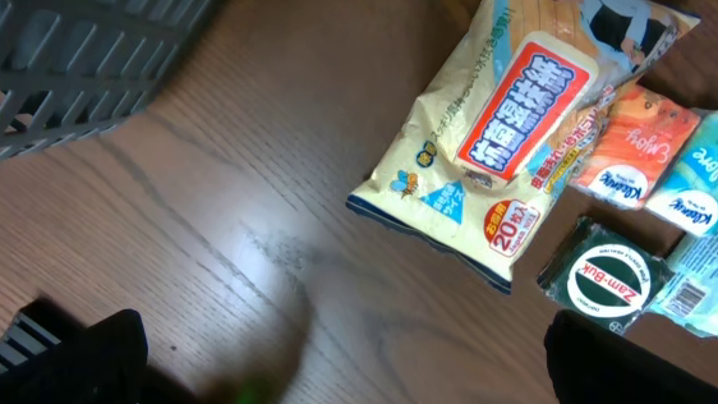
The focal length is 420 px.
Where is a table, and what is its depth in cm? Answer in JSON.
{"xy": [185, 239], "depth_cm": 33.9}
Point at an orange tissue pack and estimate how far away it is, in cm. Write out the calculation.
Position in the image: (633, 156)
Endpoints: (609, 201), (663, 97)
Apparent size = √((663 − 609)² + (201 − 97)²) = 117 px
Real size ≈ 7.4 cm
Depth = focal length × real size / apparent size = 420 × 7.4 / 117 = 26.6 cm
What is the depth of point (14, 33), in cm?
14.6
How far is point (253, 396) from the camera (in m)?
0.360
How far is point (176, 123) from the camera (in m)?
0.322
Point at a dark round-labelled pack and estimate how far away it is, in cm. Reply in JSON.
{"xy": [601, 276], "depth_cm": 28.8}
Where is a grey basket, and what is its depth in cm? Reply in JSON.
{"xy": [45, 62], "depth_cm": 17.0}
